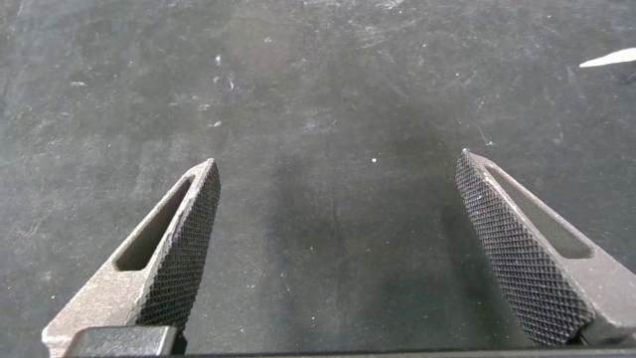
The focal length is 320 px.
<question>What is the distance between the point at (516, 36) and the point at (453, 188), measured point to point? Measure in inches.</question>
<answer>Approximately 5.4 inches.</answer>
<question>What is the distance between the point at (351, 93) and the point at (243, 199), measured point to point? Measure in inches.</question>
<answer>Approximately 4.2 inches.</answer>
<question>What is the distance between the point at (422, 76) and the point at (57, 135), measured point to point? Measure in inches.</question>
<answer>Approximately 10.7 inches.</answer>
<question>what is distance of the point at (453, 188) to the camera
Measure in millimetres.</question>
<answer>Roughly 199 millimetres from the viewpoint.</answer>
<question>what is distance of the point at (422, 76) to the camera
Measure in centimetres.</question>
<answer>Its depth is about 23.2 centimetres.</answer>
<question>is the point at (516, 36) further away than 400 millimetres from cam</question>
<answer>no</answer>
